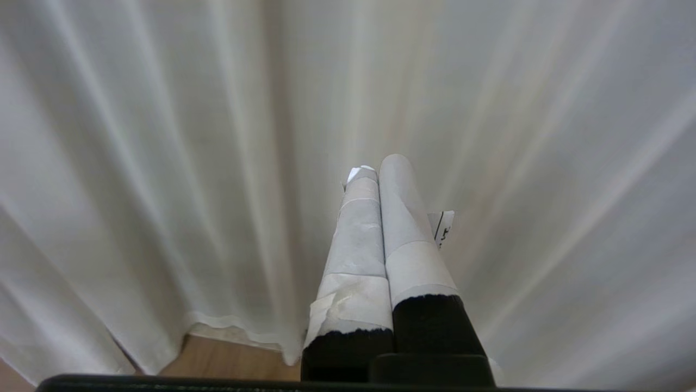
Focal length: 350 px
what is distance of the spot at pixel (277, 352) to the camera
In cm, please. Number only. 101.7
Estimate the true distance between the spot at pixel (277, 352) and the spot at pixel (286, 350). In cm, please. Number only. 6.3
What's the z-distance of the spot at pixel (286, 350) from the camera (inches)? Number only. 38.2
